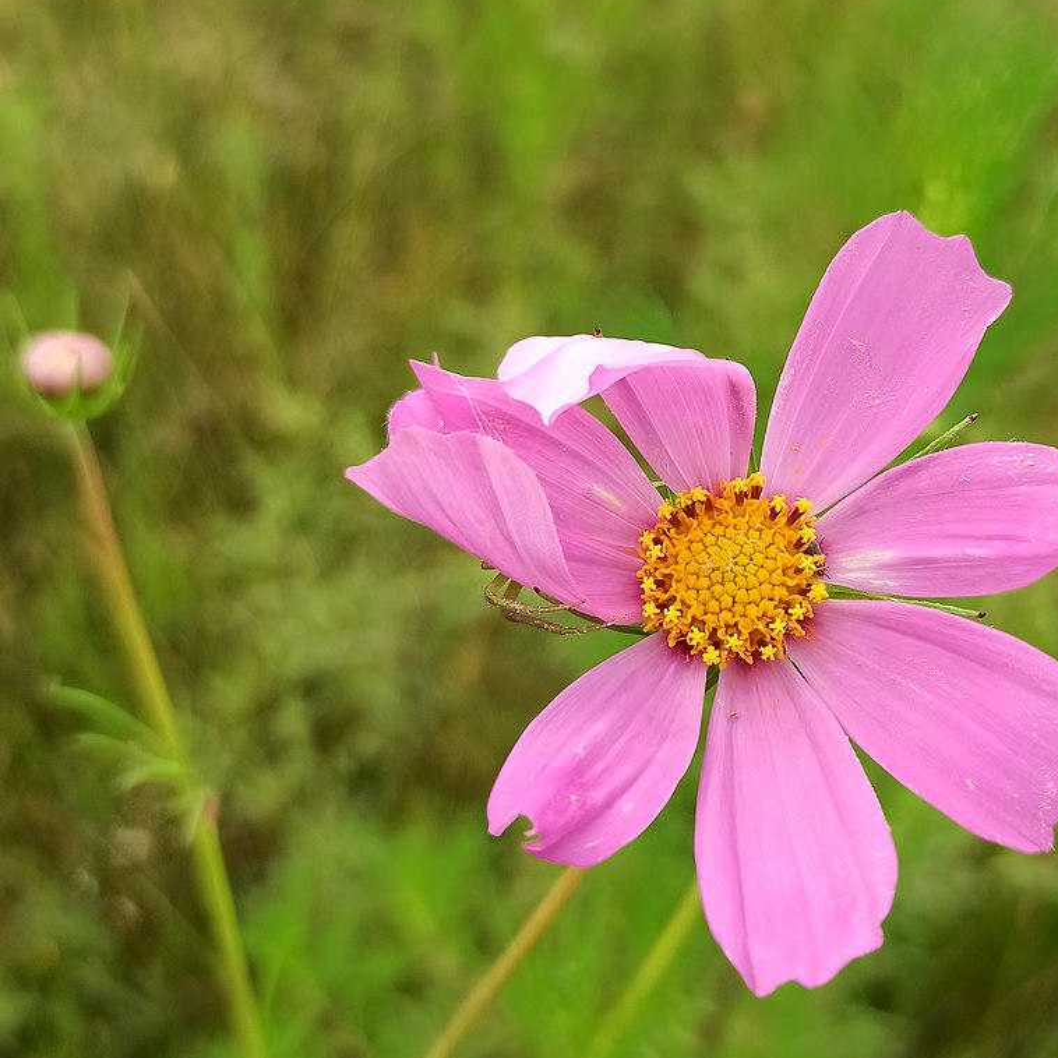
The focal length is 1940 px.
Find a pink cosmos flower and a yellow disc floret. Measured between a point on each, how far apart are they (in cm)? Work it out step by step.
Pink cosmos flower: at (771, 598), depth: about 17.3 cm
Yellow disc floret: at (730, 571), depth: about 17.2 cm
Offset in the image plane: about 0.4 cm
Depth offset = 17.3 - 17.2 = 0.1 cm
Straight-line distance = sqrt(offset in the image plane^2 + depth offset^2) = sqrt(0.4^2 + 0.1^2) = 0.4 cm
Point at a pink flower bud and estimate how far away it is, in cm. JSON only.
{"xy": [66, 363], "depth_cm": 17.3}
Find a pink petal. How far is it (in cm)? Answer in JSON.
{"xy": [786, 833], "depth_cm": 16.3}
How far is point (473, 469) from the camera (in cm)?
14.7
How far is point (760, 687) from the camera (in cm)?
17.4
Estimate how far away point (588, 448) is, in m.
0.17
